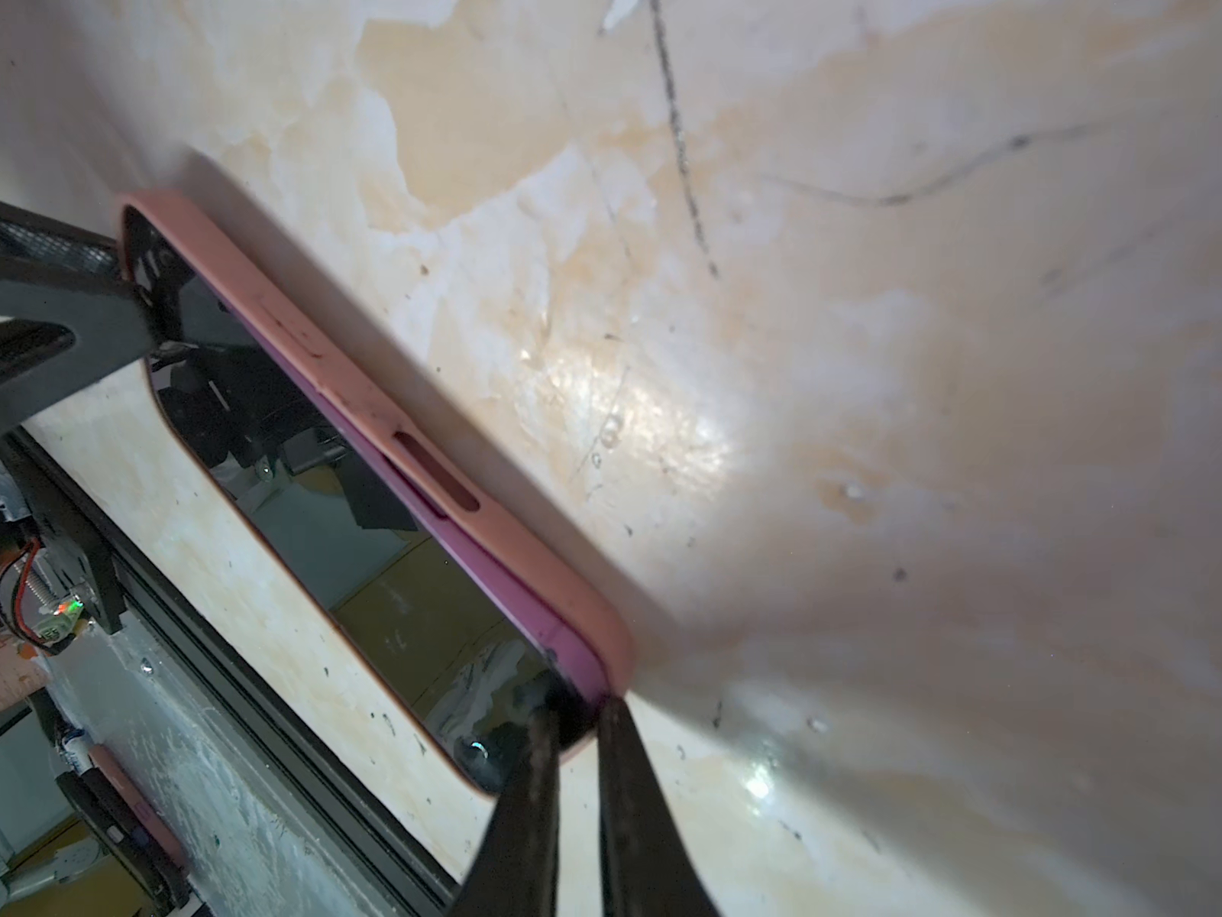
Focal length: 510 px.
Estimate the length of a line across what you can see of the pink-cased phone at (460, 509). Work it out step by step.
Actual size ≈ 14.4 cm
Opposite edges: (156, 190), (628, 684)
Apparent size = √((628 - 156)² + (684 - 190)²) = 683 px
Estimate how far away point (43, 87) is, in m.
0.147
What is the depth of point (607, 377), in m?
0.082
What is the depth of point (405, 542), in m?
0.112
